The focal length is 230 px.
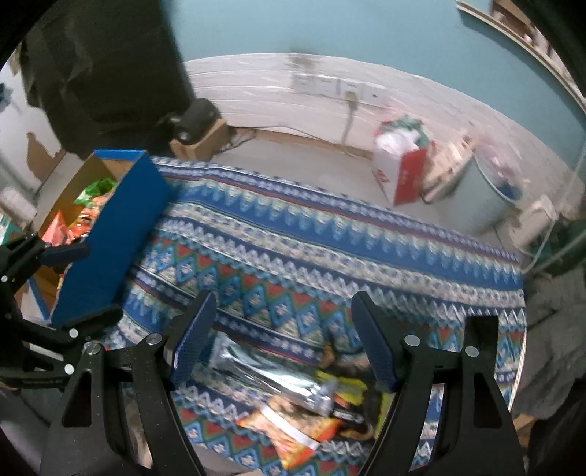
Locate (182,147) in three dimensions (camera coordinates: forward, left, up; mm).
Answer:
(851, 435, 387)

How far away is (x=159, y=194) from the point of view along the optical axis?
341 mm

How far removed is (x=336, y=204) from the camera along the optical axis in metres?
0.314

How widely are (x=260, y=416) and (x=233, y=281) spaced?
0.176 m

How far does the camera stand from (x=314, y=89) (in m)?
0.684

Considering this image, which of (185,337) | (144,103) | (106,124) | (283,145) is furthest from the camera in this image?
(283,145)

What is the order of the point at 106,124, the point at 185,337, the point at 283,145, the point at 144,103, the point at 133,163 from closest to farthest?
the point at 185,337 → the point at 133,163 → the point at 106,124 → the point at 144,103 → the point at 283,145

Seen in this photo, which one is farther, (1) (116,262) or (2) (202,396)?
(1) (116,262)

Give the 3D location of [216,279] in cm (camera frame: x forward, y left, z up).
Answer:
(29.3, 9.1, -5.8)

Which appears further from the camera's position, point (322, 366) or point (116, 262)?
point (116, 262)

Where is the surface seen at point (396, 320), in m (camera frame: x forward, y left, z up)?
(0.255, -0.147, -0.109)

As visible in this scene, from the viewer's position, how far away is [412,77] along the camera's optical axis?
48.8cm

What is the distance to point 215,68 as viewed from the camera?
0.705m

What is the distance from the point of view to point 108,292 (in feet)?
0.882

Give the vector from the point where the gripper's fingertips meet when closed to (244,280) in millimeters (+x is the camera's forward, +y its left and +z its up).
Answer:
(164, 53, -22)

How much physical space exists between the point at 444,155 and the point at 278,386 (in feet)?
2.673

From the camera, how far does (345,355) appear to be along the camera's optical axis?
0.210m

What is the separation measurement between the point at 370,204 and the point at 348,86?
570 mm

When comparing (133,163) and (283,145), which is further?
(283,145)

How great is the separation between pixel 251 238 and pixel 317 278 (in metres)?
0.108

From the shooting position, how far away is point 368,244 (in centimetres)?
29.6

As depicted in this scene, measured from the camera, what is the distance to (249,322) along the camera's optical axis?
27.0 centimetres

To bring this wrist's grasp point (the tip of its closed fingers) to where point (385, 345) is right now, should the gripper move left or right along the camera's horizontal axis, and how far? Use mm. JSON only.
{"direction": "right", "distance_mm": 36}

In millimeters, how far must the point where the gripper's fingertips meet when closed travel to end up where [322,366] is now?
139

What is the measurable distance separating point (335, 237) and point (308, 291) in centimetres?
8.2

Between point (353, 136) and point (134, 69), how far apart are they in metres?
0.892

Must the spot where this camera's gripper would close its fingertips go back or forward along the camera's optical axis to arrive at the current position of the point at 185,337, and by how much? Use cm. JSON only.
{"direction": "back", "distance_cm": 5.4}
